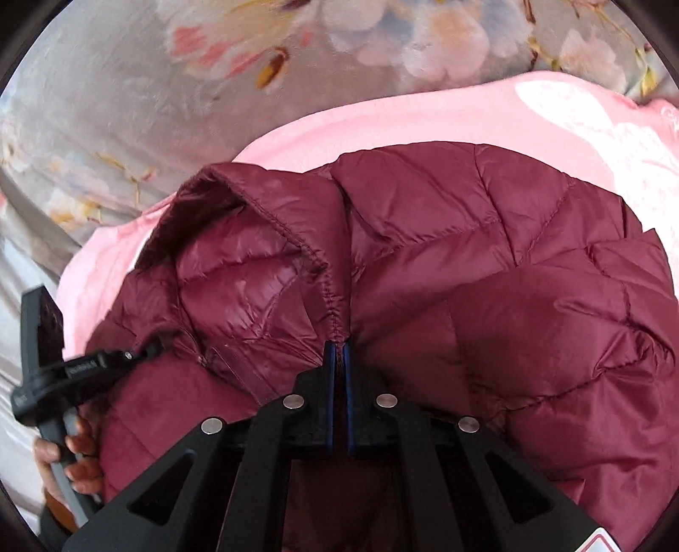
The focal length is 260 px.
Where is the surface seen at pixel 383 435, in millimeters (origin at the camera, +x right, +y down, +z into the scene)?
(12, 44, 66)

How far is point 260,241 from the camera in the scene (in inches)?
6.50

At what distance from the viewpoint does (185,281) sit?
0.204 m

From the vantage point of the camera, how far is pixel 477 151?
0.109 meters

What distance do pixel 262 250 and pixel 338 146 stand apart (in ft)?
0.356

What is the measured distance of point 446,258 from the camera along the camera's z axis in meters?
0.100

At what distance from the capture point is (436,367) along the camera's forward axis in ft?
0.284

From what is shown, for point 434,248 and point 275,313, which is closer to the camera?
point 434,248

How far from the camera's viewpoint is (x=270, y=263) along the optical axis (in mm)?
156

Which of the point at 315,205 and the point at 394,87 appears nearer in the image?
the point at 315,205

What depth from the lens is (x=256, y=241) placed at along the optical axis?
167 mm

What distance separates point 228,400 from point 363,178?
14.5 centimetres

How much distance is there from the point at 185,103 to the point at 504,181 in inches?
12.61

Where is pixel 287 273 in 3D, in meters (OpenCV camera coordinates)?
(-0.030, -0.006, 0.148)

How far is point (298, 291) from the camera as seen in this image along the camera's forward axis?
0.459 ft

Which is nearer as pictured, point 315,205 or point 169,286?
point 315,205

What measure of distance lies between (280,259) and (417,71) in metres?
0.251

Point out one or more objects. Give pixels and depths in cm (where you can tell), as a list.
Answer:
- collar (238,263): 17.3 cm
- floral bedspread (106,106)
- pink blanket (551,123)
